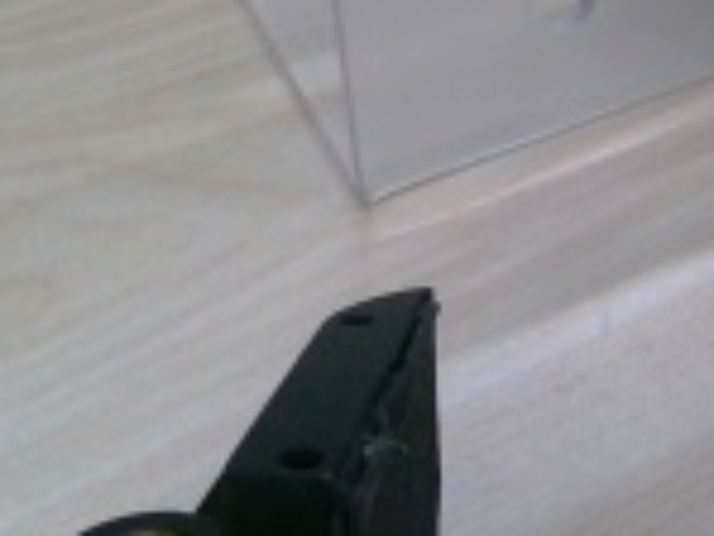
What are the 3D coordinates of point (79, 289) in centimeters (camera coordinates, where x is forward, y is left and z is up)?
(17.3, 4.1, -0.4)

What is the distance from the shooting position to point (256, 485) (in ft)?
0.246

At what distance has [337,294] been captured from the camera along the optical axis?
0.168m

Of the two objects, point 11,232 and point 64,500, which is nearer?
point 64,500

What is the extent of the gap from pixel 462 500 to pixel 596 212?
0.184 feet

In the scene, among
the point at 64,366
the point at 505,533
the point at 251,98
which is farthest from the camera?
the point at 251,98

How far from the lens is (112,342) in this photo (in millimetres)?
167

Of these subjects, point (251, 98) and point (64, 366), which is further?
point (251, 98)

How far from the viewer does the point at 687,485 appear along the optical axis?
0.144 m

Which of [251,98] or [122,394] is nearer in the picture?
[122,394]

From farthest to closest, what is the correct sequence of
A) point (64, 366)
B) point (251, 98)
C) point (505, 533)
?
point (251, 98), point (64, 366), point (505, 533)

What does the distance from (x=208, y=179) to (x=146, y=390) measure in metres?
0.040

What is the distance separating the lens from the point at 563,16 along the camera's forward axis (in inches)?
6.30

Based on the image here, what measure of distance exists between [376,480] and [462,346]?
0.274ft

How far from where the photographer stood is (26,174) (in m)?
0.188

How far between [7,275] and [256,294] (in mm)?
38

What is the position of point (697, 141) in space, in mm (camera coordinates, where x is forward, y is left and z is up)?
(180, -61, 23)

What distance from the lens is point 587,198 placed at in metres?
0.175

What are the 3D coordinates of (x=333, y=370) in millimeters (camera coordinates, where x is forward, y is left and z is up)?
(90, 2, -9)

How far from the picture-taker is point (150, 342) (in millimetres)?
167

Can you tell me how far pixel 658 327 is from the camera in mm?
159

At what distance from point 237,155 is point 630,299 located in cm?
7.1

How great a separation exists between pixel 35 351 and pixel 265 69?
0.065 m
